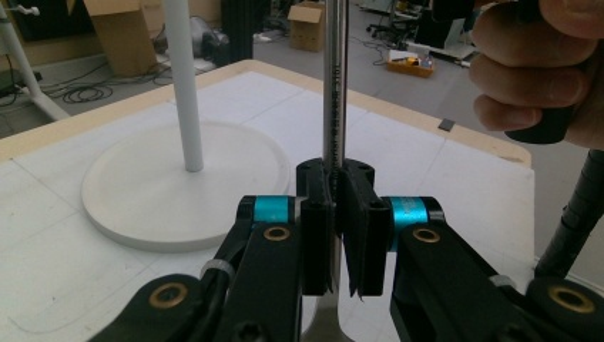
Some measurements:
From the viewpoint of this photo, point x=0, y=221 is 27 cm away.
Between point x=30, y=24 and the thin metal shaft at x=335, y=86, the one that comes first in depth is the thin metal shaft at x=335, y=86.
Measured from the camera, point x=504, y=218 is 34 cm away.
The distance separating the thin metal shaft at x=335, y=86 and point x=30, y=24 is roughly 265 cm.
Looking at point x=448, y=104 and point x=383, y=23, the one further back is point x=383, y=23.
